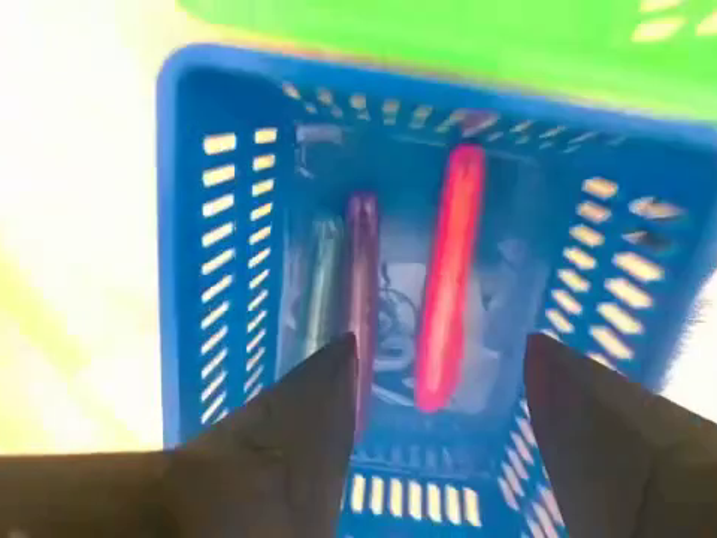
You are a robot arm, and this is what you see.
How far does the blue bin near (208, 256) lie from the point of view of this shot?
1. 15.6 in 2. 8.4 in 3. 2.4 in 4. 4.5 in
4
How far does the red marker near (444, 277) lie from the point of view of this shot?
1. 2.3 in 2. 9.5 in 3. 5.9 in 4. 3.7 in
3
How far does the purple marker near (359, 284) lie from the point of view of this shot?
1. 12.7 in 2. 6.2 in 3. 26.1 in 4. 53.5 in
2
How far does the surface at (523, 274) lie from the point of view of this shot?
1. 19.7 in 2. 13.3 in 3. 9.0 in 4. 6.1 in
4
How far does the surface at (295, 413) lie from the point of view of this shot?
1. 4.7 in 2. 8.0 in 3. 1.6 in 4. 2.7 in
4
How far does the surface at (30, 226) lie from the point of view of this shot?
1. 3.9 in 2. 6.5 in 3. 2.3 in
2
